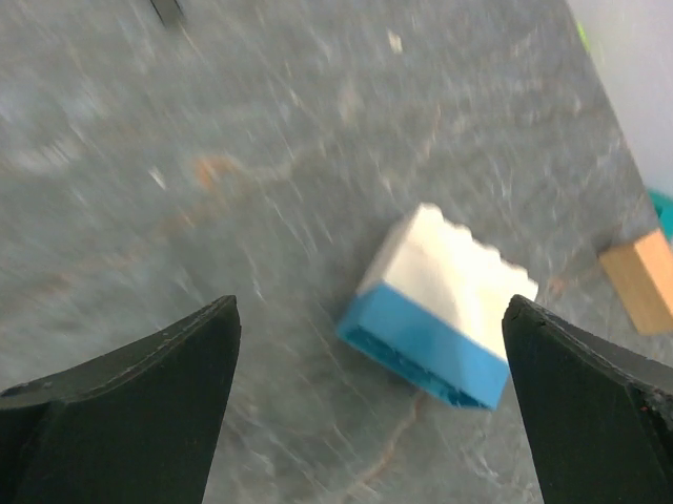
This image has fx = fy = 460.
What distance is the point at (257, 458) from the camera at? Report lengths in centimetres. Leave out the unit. 17.1
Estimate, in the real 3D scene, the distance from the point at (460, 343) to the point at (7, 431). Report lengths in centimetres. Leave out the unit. 14.3
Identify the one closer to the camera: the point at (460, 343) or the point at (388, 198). point at (460, 343)
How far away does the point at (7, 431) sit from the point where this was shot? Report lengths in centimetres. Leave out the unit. 5.9
